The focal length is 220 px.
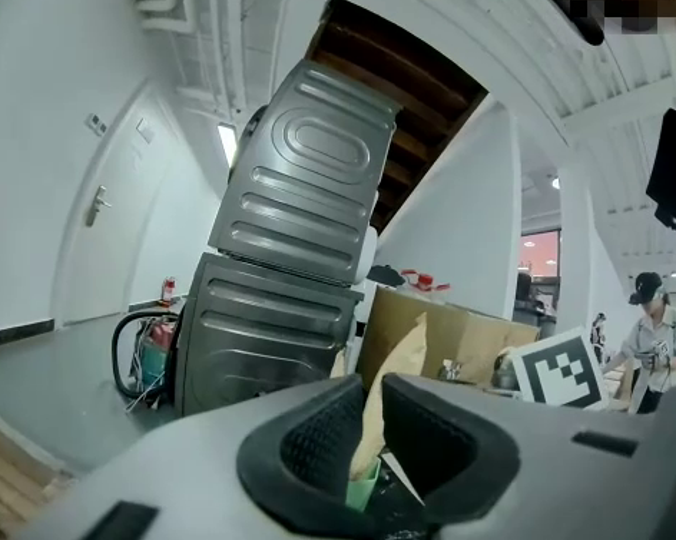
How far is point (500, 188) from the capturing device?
41.69 inches

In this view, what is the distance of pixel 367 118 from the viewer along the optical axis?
29.18 inches

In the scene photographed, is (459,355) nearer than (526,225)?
Yes

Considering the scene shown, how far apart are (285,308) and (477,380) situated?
641mm

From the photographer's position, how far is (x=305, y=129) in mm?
674

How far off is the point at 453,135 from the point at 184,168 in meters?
3.013

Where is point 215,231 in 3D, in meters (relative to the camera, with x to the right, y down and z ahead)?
(-0.358, -0.112, 0.599)

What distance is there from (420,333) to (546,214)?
15.137 ft

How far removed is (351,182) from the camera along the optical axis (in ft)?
2.362

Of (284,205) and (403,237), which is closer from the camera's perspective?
(284,205)

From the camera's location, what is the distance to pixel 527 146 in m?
1.798

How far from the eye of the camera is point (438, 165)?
5.704 feet

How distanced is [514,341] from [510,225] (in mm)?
701

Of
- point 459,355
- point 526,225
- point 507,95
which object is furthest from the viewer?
point 526,225

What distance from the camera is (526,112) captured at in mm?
993

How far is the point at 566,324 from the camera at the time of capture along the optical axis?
1.056 metres

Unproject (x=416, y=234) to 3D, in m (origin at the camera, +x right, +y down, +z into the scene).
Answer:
(0.704, -0.332, 1.865)

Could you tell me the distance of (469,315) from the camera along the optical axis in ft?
1.716

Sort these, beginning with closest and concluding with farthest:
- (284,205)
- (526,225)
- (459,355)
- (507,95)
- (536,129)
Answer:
(459,355) < (284,205) < (507,95) < (536,129) < (526,225)

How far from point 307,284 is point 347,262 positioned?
0.148 meters

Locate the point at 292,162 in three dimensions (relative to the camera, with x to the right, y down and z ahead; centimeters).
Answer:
(-15.2, -34.6, 66.3)

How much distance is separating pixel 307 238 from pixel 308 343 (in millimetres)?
328

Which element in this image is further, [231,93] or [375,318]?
[231,93]
